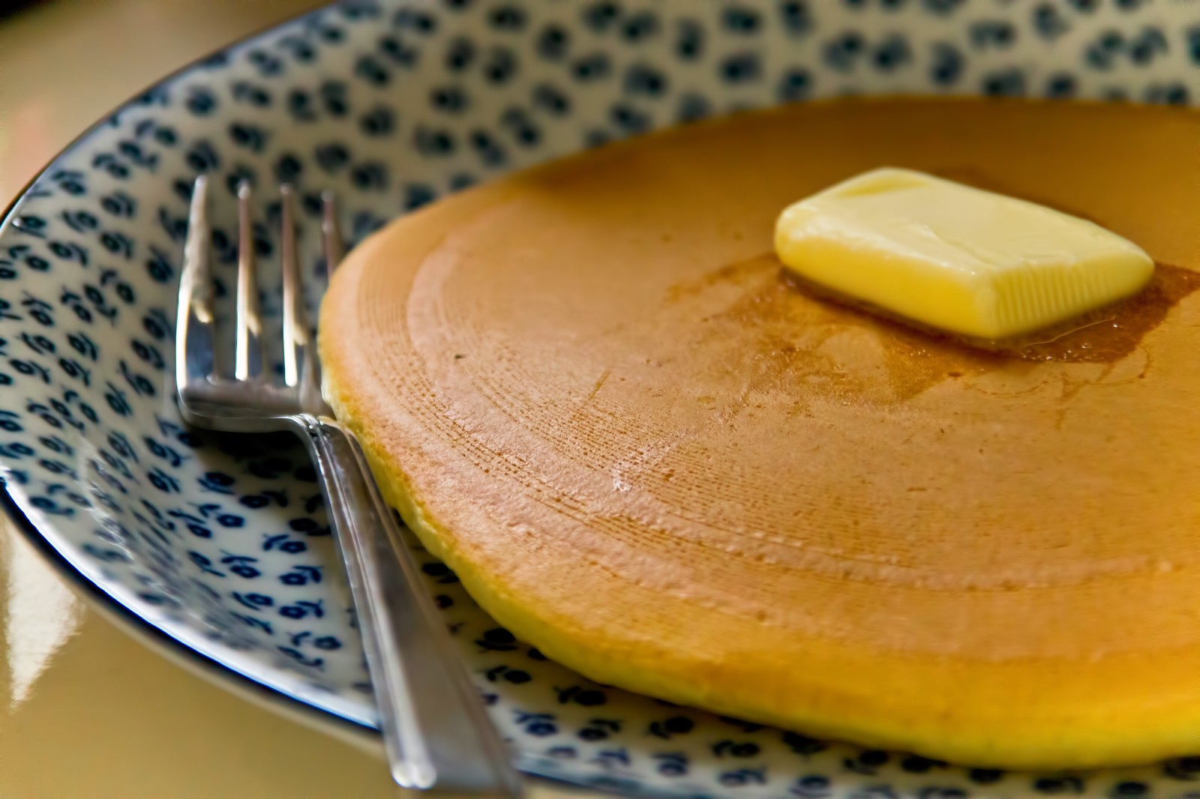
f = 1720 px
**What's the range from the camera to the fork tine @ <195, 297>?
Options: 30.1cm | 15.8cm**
30.1cm

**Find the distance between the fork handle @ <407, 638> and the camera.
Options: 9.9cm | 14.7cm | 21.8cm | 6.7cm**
21.8cm

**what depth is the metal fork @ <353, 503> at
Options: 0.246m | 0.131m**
0.246m

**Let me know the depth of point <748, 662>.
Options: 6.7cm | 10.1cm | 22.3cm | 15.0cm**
22.3cm

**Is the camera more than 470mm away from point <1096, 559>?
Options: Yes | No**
No

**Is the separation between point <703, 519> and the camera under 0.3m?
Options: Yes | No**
Yes

